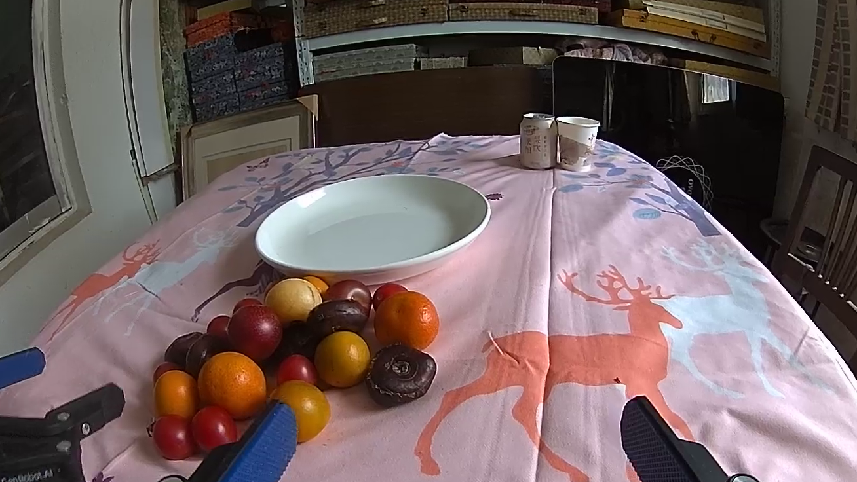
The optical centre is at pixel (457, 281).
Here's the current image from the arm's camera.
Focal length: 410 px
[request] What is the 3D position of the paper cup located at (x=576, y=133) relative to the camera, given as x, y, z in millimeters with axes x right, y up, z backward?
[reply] (185, 251, -599)
